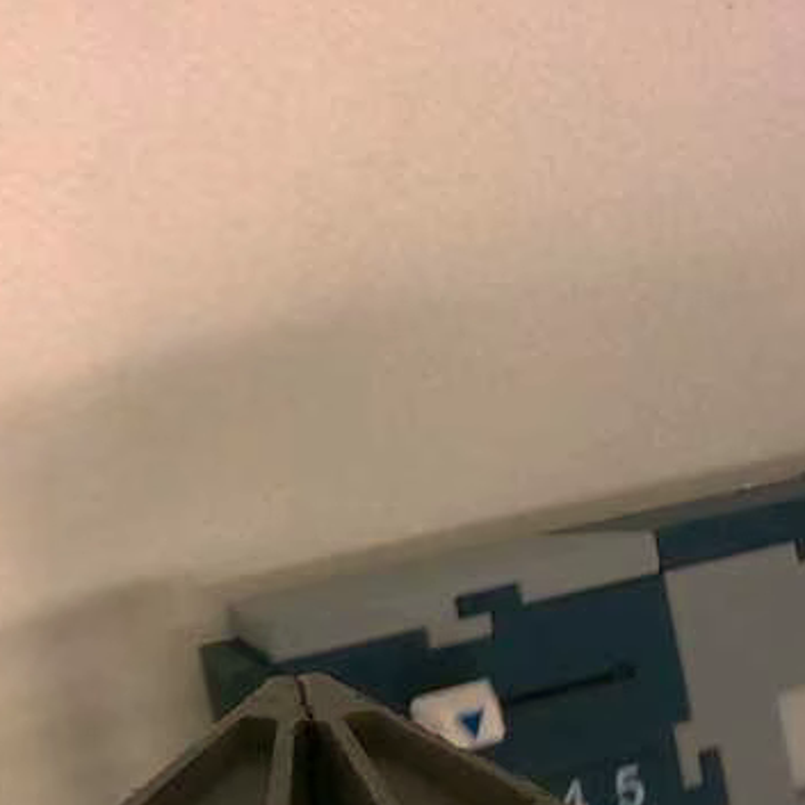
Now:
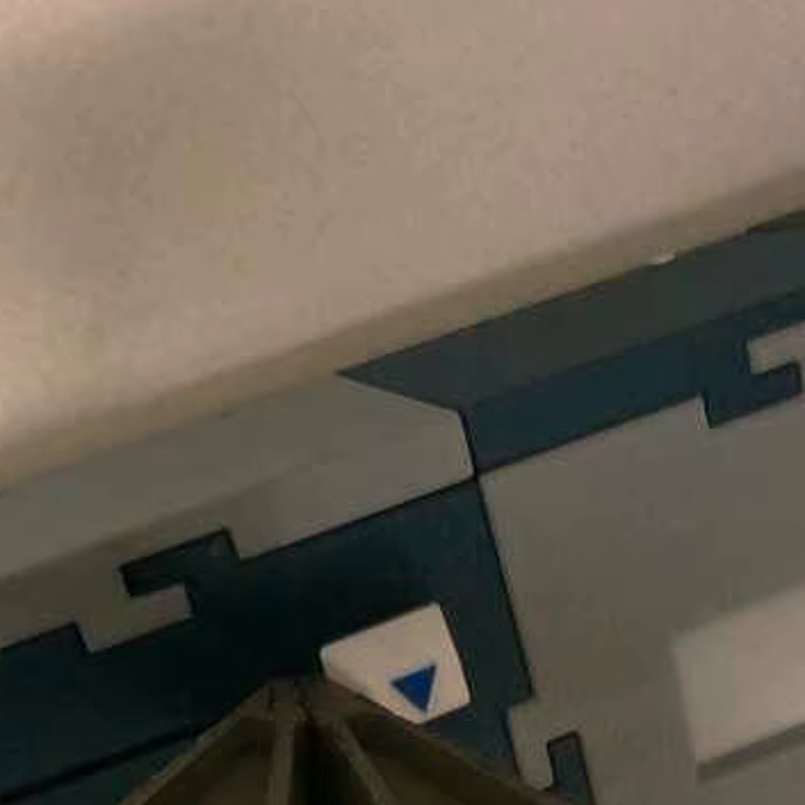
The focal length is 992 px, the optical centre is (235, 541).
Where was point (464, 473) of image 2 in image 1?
[654, 569]
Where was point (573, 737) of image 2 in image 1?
[714, 754]
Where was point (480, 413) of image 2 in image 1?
[662, 535]
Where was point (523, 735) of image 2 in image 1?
[683, 746]
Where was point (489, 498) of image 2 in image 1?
[668, 586]
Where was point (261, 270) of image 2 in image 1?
[477, 468]
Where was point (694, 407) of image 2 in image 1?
[789, 547]
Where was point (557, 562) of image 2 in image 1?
[707, 633]
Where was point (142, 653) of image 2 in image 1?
[460, 654]
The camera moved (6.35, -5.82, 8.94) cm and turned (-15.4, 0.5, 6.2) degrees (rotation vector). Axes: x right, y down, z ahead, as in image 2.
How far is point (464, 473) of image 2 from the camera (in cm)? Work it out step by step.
In image 1: (654, 569)
Lens distortion: small
With the camera's turn undone = (654, 569) rotated by (15.4, -0.5, -6.2) degrees = (644, 251)
Disparity in y = 251 - 473 = -222 px
Pixels from centre = 251 - 541 = -290 px
Depth = (focal length · move down - pixels from centre · move ahead) / disparity = (992 · (-5.82) - (-290) · 8.94) / (-222) = (-5773.44 - (-2592.6)) / (-222) = -3180.84 / (-222) = 14.3 cm
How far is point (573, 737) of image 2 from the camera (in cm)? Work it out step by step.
In image 1: (714, 754)
Lens distortion: small
With the camera's turn undone = (714, 754) rotated by (15.4, -0.5, -6.2) degrees = (702, 433)
Disparity in y = 433 - 737 = -304 px
Pixels from centre = 433 - 541 = -108 px
Depth = (focal length · move down - pixels from centre · move ahead) / disparity = (992 · (-5.82) - (-108) · 8.94) / (-304) = (-5773.44 - (-965.52)) / (-304) = -4807.92 / (-304) = 15.8 cm
